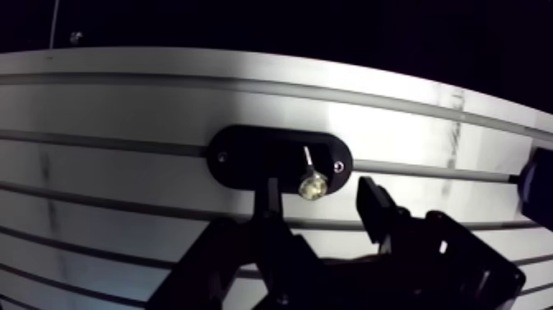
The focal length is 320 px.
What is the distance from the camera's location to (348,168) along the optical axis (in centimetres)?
22.3

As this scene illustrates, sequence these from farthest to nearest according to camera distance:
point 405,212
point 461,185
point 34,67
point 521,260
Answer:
1. point 521,260
2. point 461,185
3. point 34,67
4. point 405,212

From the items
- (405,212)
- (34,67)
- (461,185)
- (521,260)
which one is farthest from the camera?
(521,260)

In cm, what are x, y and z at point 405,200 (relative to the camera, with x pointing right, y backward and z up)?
(11.6, -24.1, -3.5)

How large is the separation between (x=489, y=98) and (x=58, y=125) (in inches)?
14.45

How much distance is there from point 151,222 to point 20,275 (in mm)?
191

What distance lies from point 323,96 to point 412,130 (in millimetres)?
77

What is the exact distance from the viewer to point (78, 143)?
0.226 metres

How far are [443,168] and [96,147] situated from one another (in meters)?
0.289

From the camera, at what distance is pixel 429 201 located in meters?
0.242

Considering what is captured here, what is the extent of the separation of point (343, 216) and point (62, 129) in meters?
0.238

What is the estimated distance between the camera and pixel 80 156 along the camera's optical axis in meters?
0.223

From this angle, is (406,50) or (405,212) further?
(406,50)

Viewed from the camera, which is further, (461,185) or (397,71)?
(461,185)

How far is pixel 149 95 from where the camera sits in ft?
0.707

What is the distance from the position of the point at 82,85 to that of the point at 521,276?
28.7 cm

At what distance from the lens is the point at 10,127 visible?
0.214 metres

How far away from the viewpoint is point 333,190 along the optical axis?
226 millimetres

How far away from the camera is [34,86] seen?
0.208 metres

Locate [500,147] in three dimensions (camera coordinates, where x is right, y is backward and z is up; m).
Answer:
(0.221, -0.235, 0.009)

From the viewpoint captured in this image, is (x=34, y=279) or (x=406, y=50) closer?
(x=406, y=50)

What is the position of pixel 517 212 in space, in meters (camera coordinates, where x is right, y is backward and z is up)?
(0.267, -0.251, -0.057)

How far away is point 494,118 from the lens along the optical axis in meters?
0.230
